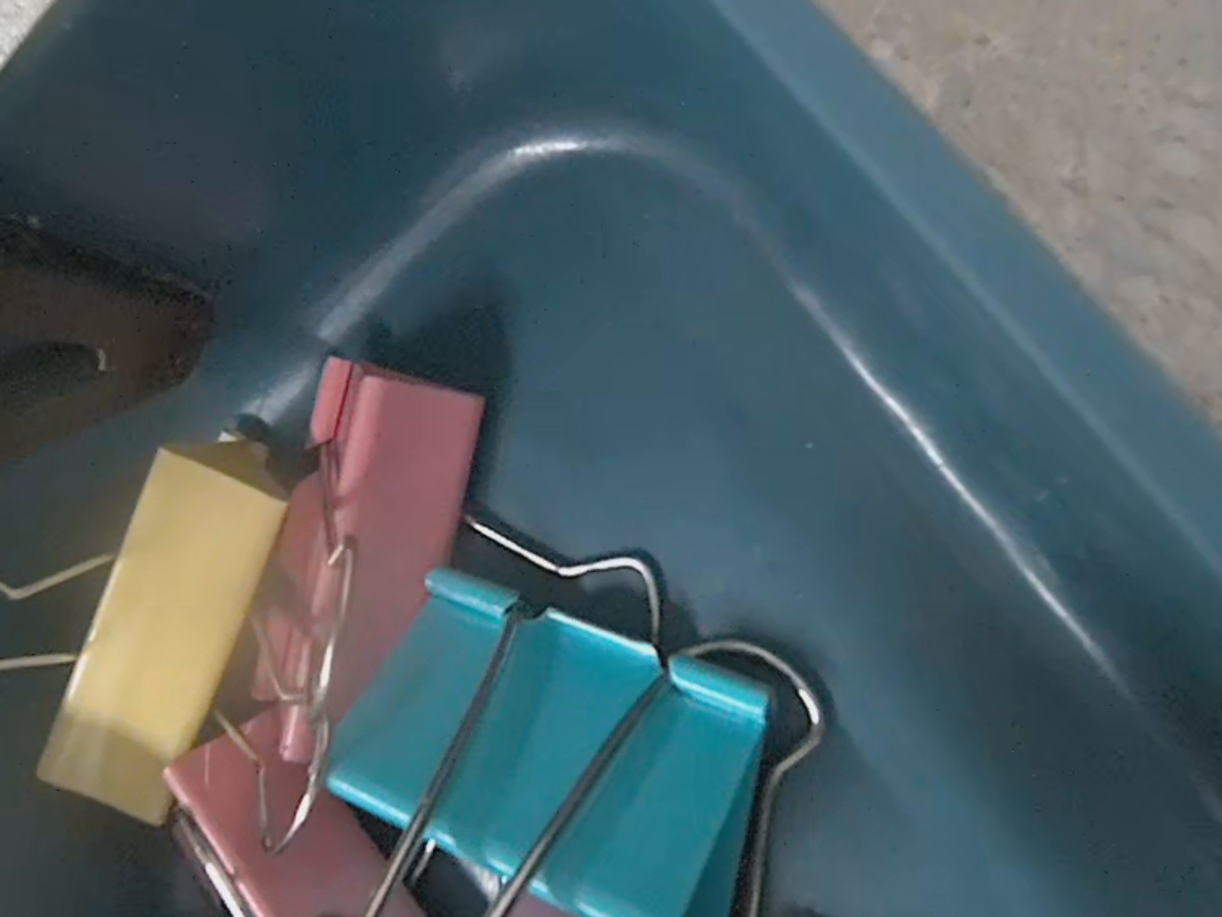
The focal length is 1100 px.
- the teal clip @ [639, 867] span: 5.2 centimeters
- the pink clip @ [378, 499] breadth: 2.3 centimeters
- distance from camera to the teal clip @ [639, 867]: 12.9 centimeters
